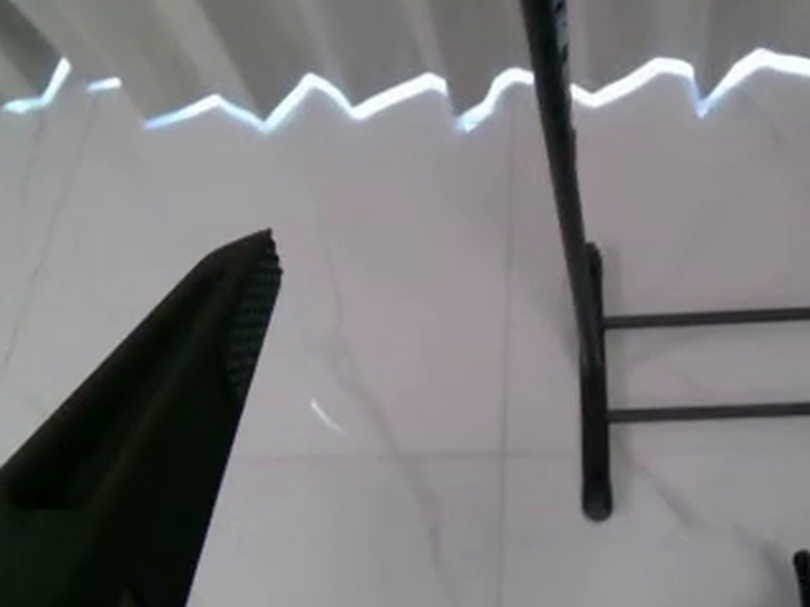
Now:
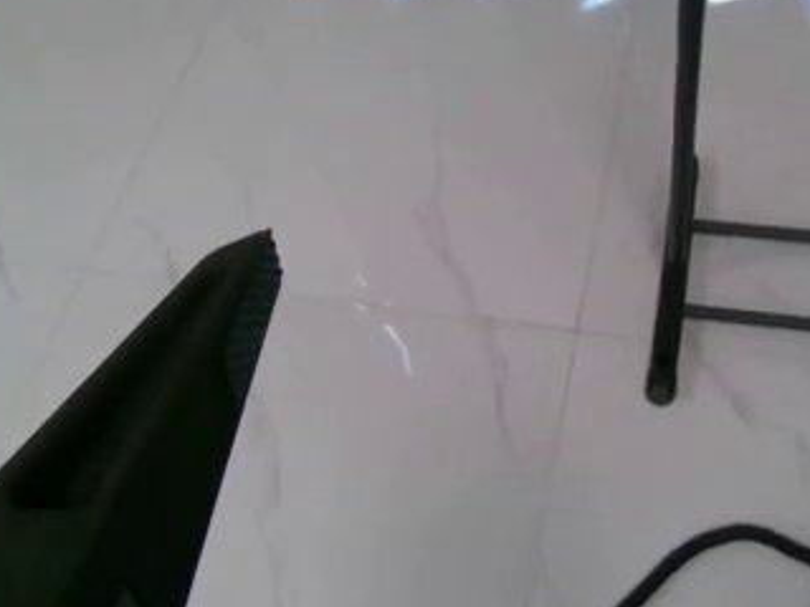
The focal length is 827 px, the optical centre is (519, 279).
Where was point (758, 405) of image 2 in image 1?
[697, 507]
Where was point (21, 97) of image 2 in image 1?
out of view
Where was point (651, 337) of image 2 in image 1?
[580, 450]
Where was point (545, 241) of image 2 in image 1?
[457, 363]
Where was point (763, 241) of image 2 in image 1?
[676, 329]
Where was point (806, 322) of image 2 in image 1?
[731, 409]
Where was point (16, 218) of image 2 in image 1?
out of view
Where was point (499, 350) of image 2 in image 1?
[426, 489]
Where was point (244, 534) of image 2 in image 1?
out of view
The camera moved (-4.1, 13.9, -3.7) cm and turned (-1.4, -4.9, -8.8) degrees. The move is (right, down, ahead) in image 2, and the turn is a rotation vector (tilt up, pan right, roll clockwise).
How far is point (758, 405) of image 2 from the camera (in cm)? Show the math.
Match in image 1: (697, 507)
Lens distortion: small
With the camera's turn undone = (697, 507) rotated by (1.4, 4.9, 8.8) degrees = (734, 520)
Parallax in y = 520 - 405 = 115 px
Pixels from centre = 520 - 279 = 241 px
Depth = (focal length × move down - pixels from centre × move ahead) / parallax = (827 × 13.9 - 241 × (-3.7)) / 115 = (11495.3 - (-891.7)) / 115 = 12387 / 115 = 107.7 cm
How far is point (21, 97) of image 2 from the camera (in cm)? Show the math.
Match in image 1: out of view, so can't triangulate
Depth ≈ 145.7 cm
